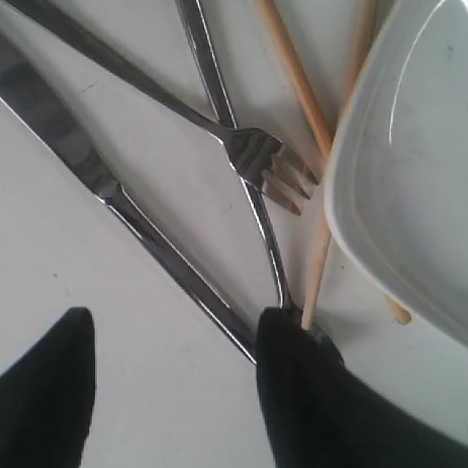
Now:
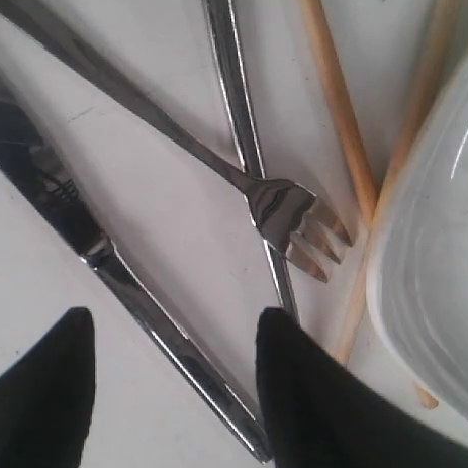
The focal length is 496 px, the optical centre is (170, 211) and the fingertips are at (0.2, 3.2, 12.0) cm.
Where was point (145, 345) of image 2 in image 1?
[154, 269]
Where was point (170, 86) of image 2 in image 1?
[155, 61]
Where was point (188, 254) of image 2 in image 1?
[182, 194]
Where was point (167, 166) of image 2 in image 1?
[159, 123]
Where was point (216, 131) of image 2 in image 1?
[195, 94]
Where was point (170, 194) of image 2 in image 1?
[163, 146]
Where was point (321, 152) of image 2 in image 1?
[282, 106]
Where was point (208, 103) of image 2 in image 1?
[187, 72]
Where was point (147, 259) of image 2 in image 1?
[150, 198]
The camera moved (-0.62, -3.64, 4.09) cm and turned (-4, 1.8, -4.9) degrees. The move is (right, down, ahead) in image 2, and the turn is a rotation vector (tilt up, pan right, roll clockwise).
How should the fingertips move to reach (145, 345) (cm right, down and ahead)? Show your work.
In image 1: (154, 269)
Lens distortion: small
Corrected for the turn = (154, 269) rotated by (4, -1.8, 4.9) degrees = (135, 232)
Parallax in y = 232 − 345 = -113 px
Pixels from centre = 232 − 211 = 21 px
Depth = (focal length × move down − pixels from centre × move ahead) / parallax = (496 × (-3.64) − 21 × 4.09) / (-113) = (-1805.44 − 85.89) / (-113) = -1891.33 / (-113) = 16.7 cm
Right of the camera = (x − centre x) × depth / focal length = (145 − 170) × 16.7 / 496 = -0.8 cm
Down from the camera = (y − centre y) × depth / focal length = (345 − 211) × 16.7 / 496 = 4.5 cm
Offset = (right, down, depth) − fingertips = (-0.8, 4.5, 16.7) − (0.2, 3.2, 12.0) = (-1.0, 1.3, 4.7) cm
Would closing now pinch that exact spot? no
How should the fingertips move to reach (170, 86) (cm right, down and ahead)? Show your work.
In image 1: (155, 61)
Lens distortion: small
Corrected for the turn = (155, 61) rotated by (4, -1.8, 4.9) degrees = (154, 21)
Parallax in y = 21 − 86 = -65 px
Pixels from centre = 21 − 211 = -190 px
Depth = (focal length × move down − pixels from centre × move ahead) / parallax = (496 × (-3.64) − (-190) × 4.09) / (-65) = (-1805.44 − (-777.1)) / (-65) = -1028.34 / (-65) = 15.8 cm
Right of the camera = (x − centre x) × depth / focal length = (170 − 170) × 15.8 / 496 = 0.0 cm
Down from the camera = (y − centre y) × depth / focal length = (86 − 211) × 15.8 / 496 = -4.0 cm
Offset = (right, down, depth) − fingertips = (0.0, -4.0, 15.8) − (0.2, 3.2, 12.0) = (-0.2, -7.2, 3.8) cm
Would closing now pinch that exact spot? no
